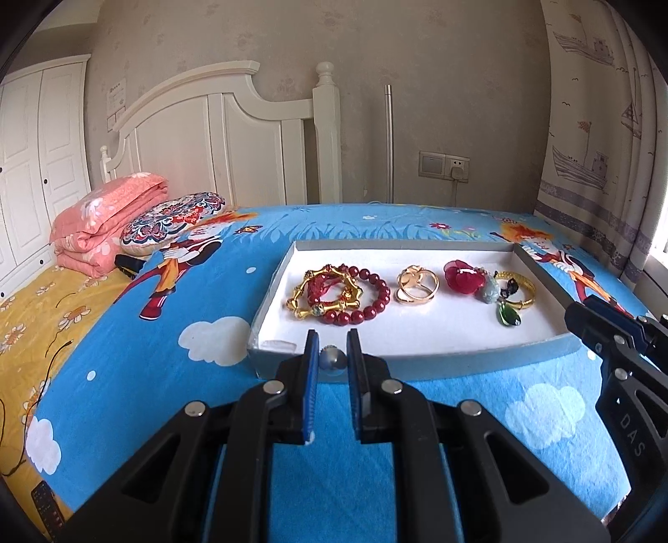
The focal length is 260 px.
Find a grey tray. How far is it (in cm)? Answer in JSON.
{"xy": [459, 363], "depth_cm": 14.9}
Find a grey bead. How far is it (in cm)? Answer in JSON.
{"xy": [332, 358], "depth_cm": 11.2}
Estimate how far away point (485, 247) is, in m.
0.283
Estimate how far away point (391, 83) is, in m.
0.644
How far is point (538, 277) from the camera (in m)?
0.228
